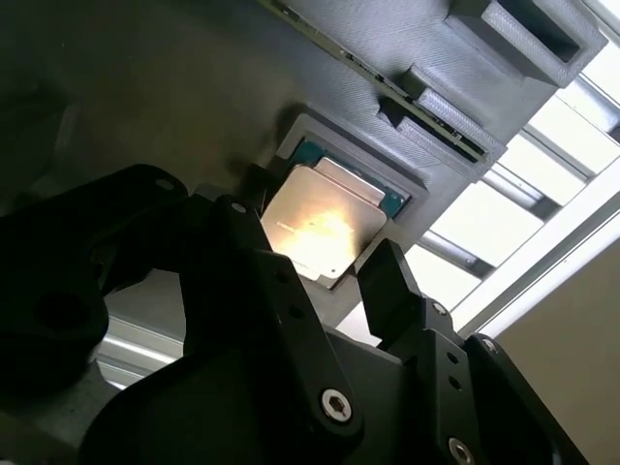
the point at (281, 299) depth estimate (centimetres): 8.0
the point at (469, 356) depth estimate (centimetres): 10.8
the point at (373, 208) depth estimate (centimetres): 14.3
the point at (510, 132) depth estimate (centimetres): 14.3
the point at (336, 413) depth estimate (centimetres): 6.0
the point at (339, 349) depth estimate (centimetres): 8.4
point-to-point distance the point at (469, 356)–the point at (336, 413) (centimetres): 6.3
